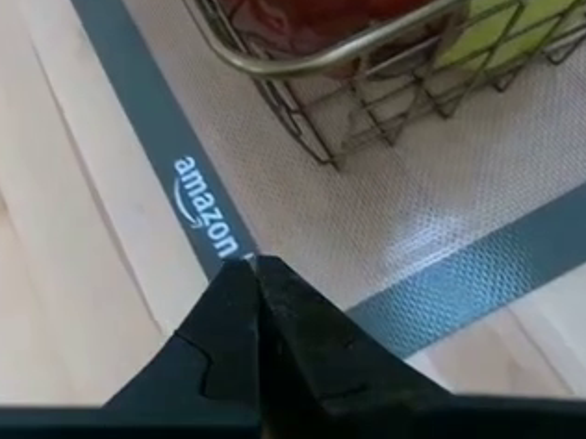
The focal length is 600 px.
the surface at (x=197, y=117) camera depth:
10.9 inches.
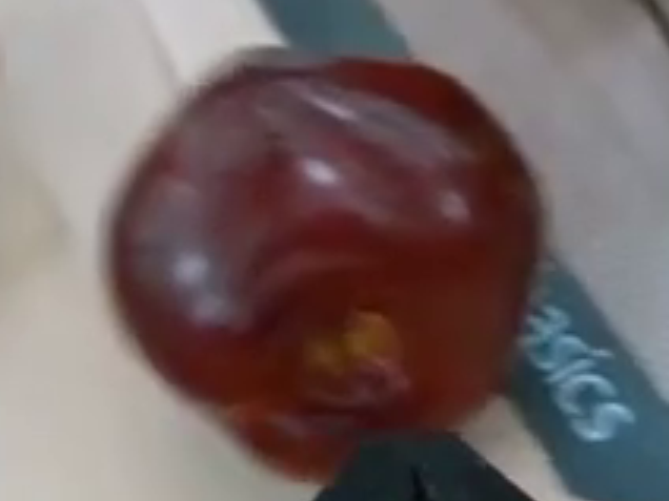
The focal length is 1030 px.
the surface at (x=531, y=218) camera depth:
6.8 inches.
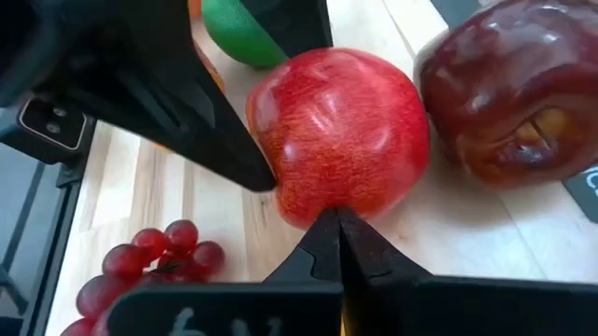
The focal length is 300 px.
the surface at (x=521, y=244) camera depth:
5.2 inches.
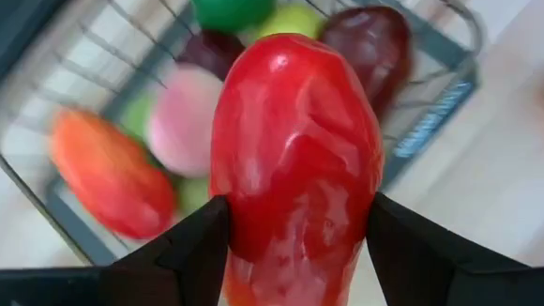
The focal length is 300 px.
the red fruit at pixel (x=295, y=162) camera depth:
3.3 inches.
